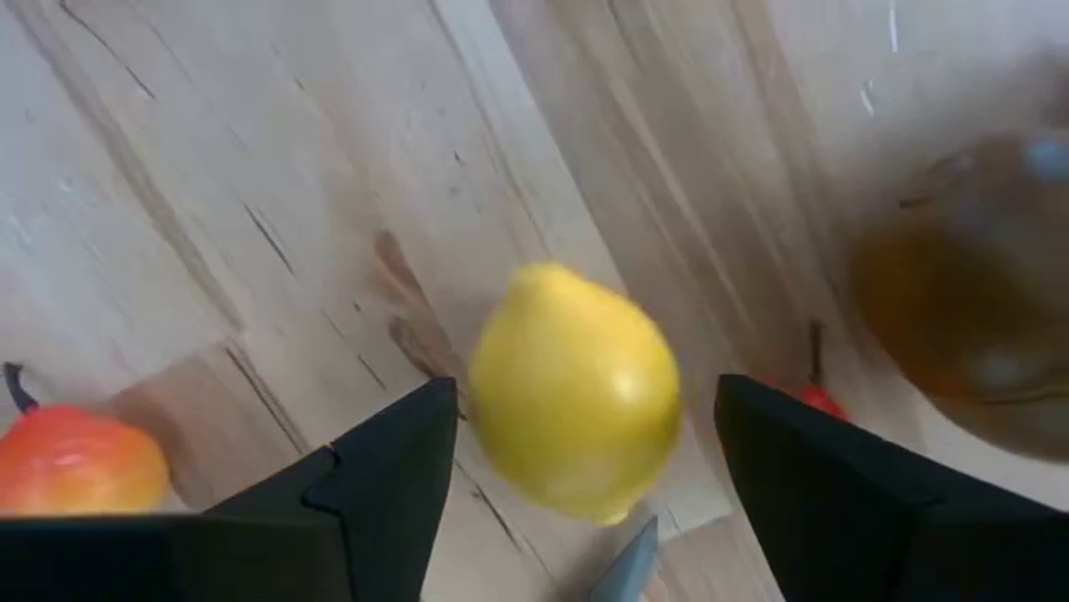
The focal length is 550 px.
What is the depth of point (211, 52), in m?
0.122
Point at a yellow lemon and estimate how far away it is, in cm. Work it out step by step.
Location: (575, 410)
Endpoints: (475, 347), (675, 447)
Apparent size = sqrt((675 - 475)^2 + (447 - 347)^2) = 224 px
True size ≈ 4.4 cm
Depth = focal length * true size / apparent size = 550 * 4.4 / 224 = 10.8 cm
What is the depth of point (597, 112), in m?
0.123
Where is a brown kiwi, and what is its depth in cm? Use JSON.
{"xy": [979, 286], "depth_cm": 9.4}
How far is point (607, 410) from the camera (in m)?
0.098
